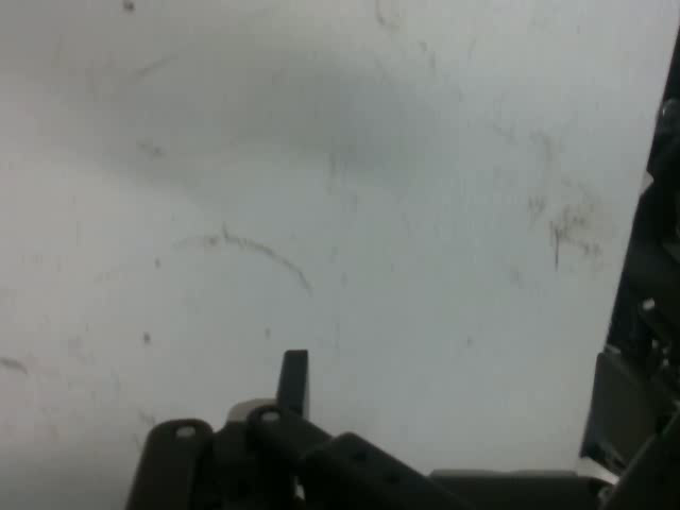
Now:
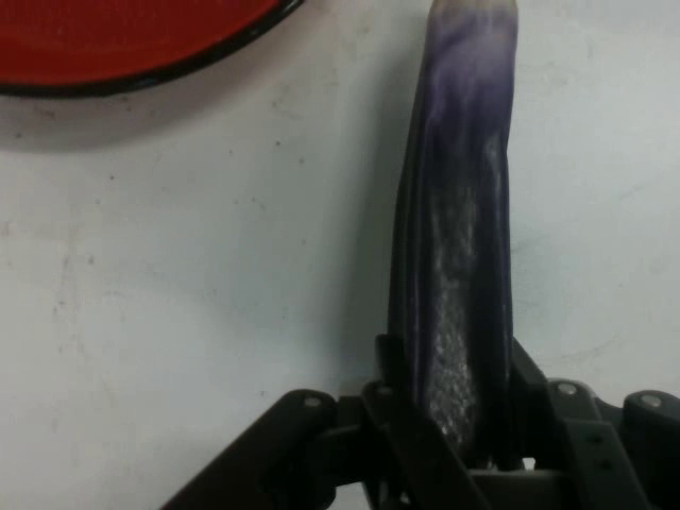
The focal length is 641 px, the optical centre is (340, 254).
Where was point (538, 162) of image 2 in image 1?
out of view
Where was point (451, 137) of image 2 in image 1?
out of view
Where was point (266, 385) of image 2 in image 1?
out of view
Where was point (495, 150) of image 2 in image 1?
out of view
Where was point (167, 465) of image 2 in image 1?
out of view
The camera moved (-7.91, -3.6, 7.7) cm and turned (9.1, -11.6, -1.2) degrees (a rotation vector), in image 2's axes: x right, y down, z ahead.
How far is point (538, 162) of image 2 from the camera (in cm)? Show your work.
Match in image 1: out of view, so can't triangulate
Estimated depth ~ 22.2 cm
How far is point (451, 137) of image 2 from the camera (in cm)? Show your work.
Match in image 1: out of view, so can't triangulate
Estimated depth ~ 17.0 cm
